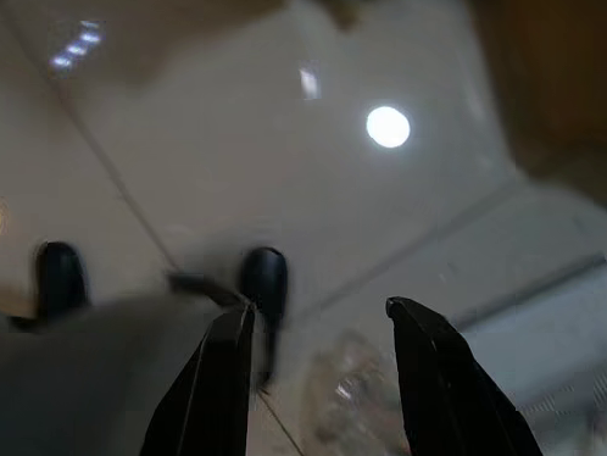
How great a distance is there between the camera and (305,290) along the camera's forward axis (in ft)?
2.100

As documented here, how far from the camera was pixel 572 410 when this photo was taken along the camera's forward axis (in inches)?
23.72

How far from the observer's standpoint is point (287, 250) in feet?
2.099

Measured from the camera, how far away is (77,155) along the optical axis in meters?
0.632

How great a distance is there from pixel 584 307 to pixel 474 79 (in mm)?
311

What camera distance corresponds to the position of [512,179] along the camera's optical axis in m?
0.633

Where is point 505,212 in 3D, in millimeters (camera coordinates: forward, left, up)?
(632, -253, 19)

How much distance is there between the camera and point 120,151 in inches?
24.88

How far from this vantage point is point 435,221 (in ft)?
2.087

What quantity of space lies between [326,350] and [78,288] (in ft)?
1.096

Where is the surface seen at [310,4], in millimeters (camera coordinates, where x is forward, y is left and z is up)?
(632, -8, 286)

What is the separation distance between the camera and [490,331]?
622mm

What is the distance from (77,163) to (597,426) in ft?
2.358

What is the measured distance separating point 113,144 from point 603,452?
70.8 cm

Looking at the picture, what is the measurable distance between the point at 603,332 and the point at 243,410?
64.6cm

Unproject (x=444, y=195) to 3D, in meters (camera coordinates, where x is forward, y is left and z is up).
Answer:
(0.635, -0.178, 0.041)

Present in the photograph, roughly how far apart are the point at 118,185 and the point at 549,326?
568 mm

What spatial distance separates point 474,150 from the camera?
0.634 m
